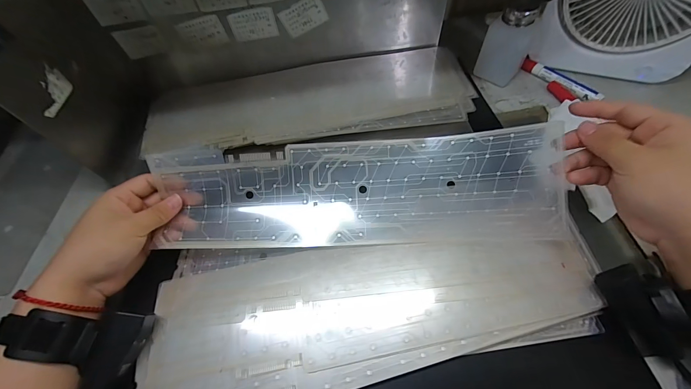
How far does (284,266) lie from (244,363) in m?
0.093

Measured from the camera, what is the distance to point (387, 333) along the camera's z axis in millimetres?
269

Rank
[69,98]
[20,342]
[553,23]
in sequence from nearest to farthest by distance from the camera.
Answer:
[20,342], [69,98], [553,23]

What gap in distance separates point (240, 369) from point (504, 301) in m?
0.247

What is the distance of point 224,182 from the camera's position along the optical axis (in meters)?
0.327

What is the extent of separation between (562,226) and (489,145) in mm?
103

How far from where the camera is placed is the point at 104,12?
1.200 ft

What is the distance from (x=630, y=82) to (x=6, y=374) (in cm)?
74.1

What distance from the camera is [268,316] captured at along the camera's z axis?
0.287m

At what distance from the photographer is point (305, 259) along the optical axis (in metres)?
0.314

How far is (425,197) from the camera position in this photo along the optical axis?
1.048 feet

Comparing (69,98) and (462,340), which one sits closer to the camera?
(462,340)

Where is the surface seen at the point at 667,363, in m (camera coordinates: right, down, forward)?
(0.269, 0.141, 0.250)

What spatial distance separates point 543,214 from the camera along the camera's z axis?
292 mm

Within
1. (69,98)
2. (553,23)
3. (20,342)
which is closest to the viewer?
(20,342)

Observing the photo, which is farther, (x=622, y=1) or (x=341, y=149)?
(x=622, y=1)

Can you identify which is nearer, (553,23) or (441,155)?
(441,155)

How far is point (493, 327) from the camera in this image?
266 mm

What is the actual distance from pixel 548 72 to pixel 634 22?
0.322ft

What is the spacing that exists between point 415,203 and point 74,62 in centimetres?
43.0

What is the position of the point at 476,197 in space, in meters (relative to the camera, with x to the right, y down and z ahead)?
(0.137, 0.003, 0.313)

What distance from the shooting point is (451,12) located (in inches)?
23.09

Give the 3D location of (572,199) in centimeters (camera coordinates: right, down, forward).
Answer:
(26.1, 0.6, 34.4)
